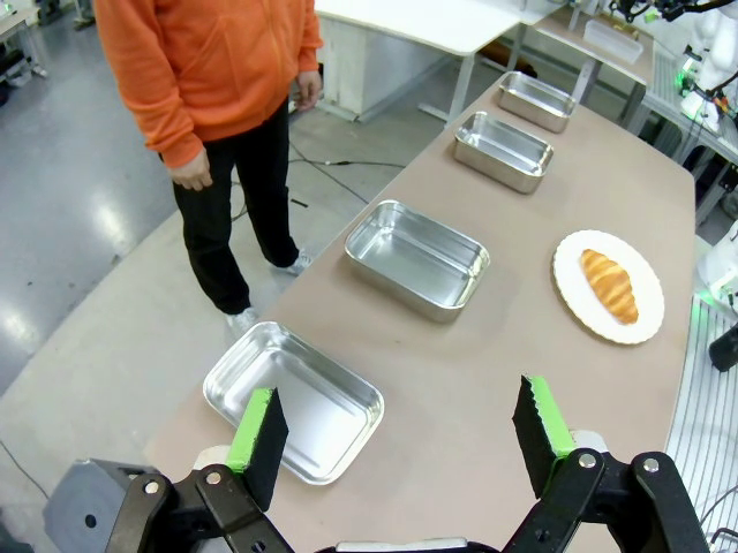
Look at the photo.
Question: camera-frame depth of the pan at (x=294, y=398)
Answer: Approx. 19.0 inches

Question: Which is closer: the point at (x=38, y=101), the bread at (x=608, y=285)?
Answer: The bread at (x=608, y=285)

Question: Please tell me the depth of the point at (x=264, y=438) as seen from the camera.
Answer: Approx. 4.6 inches

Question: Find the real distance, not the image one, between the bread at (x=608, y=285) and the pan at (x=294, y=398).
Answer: Approx. 19.5 inches

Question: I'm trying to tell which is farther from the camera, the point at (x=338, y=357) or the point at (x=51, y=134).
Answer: The point at (x=51, y=134)

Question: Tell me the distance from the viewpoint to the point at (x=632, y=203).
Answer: Approx. 29.6 inches

